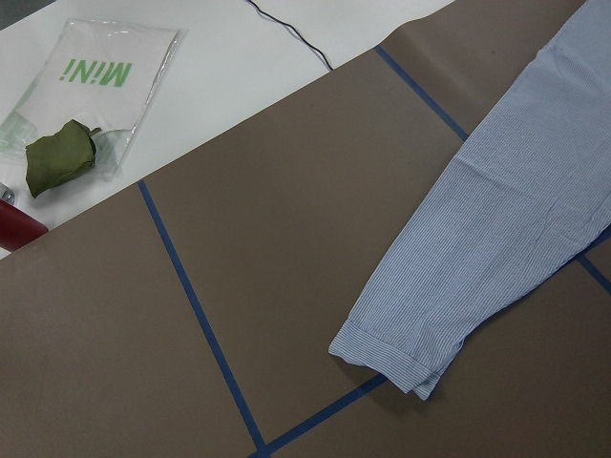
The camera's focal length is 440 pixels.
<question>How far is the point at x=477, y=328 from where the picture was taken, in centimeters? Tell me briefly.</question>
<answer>The range from the camera to the point at x=477, y=328 is 47.6 centimeters.</answer>
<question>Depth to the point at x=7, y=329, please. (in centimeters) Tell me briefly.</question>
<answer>The point at x=7, y=329 lies at roughly 56.9 centimeters from the camera.</answer>
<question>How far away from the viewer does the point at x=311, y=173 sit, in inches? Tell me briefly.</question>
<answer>In this image, the depth of the point at x=311, y=173 is roughly 23.3 inches.</answer>
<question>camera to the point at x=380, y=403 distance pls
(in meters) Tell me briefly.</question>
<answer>The camera is separated from the point at x=380, y=403 by 0.461 meters.</answer>
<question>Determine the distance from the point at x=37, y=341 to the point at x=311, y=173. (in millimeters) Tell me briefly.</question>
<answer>A string stretched from the point at x=37, y=341 to the point at x=311, y=173 would measure 408 millimeters.</answer>
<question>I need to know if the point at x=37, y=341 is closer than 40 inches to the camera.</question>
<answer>yes</answer>
